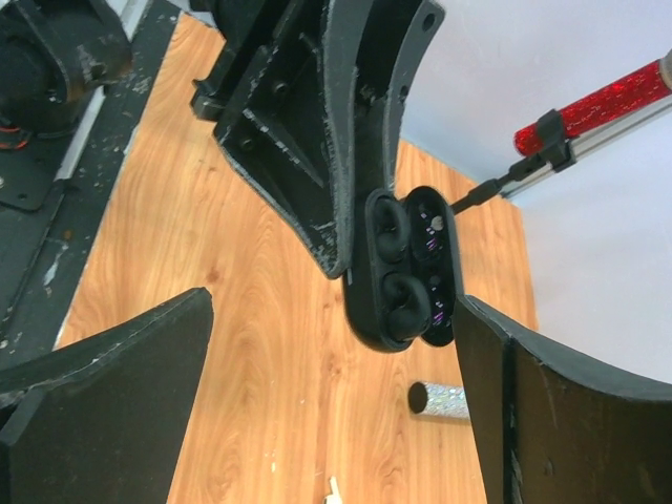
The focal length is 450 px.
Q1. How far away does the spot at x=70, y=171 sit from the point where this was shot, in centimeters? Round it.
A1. 43

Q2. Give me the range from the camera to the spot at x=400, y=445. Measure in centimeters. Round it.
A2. 53

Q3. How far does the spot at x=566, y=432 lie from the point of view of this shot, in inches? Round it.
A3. 3

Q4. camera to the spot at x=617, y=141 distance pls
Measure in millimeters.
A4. 779

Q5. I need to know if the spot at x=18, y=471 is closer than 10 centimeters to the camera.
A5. yep

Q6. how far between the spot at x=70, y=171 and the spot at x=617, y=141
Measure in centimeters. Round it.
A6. 84

